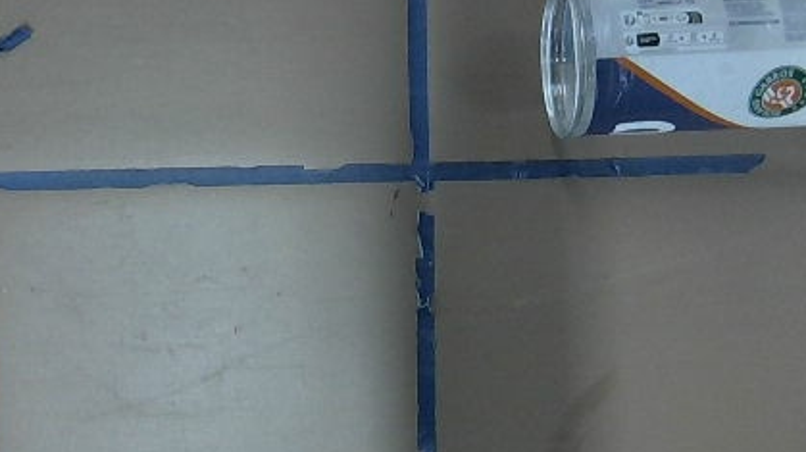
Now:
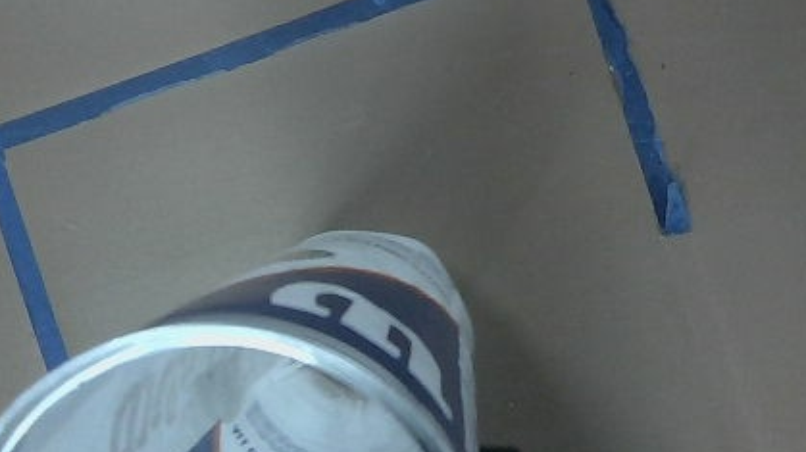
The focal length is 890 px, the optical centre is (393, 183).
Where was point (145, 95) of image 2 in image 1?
out of view
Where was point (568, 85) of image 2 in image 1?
out of view
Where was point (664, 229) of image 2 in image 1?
out of view
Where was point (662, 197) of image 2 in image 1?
out of view
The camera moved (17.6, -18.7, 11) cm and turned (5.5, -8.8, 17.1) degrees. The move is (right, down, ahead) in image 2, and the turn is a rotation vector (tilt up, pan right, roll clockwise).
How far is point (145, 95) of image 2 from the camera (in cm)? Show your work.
Match in image 1: out of view, so can't triangulate
Estimated depth ~ 34.8 cm
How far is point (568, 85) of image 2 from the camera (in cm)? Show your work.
Match in image 1: out of view, so can't triangulate
Estimated depth ~ 33.3 cm
